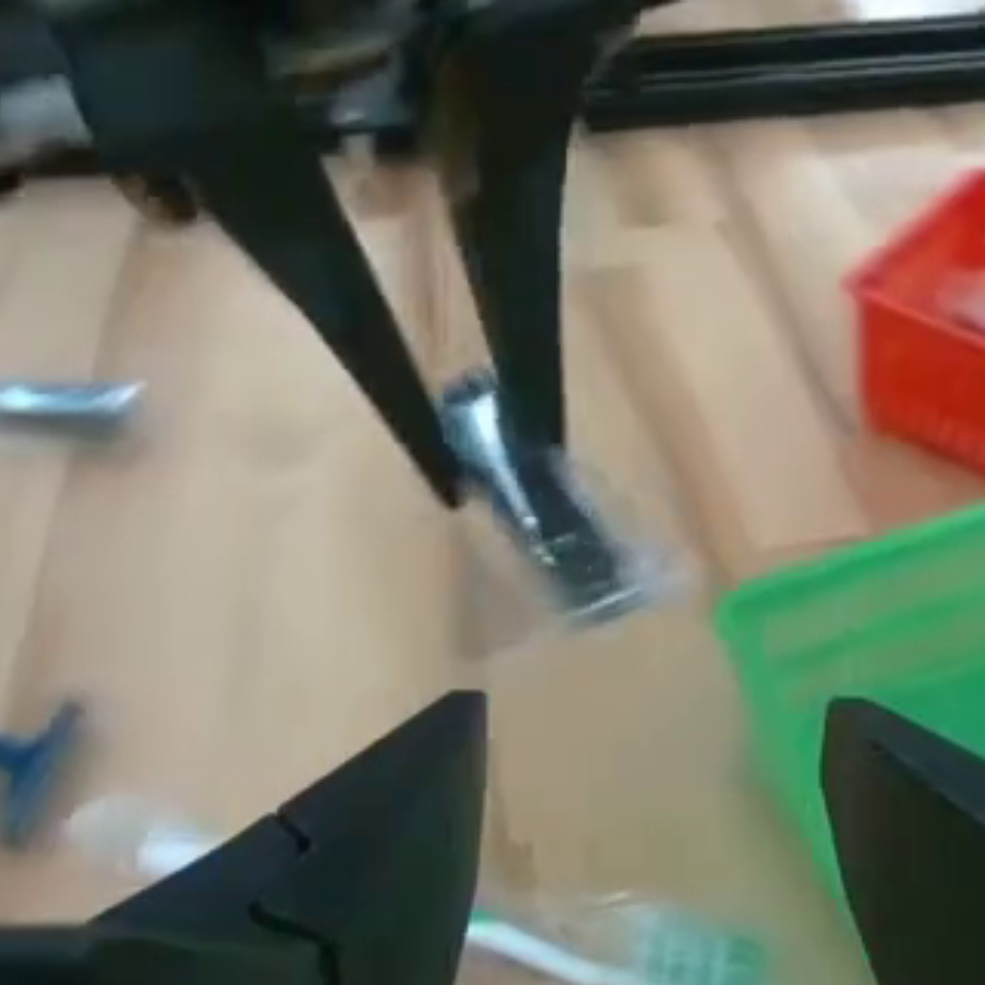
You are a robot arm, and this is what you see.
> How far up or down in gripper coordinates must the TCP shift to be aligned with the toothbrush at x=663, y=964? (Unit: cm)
It's 11.2 centimeters down in the gripper's frame.
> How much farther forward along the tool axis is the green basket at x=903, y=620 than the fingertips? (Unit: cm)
15.0 centimeters.
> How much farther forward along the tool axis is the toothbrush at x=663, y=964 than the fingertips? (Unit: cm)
8.6 centimeters.
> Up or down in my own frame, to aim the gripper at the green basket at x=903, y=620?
It's down in the gripper's frame.
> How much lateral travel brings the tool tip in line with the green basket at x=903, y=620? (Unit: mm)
For the green basket at x=903, y=620: 75 millimeters right.
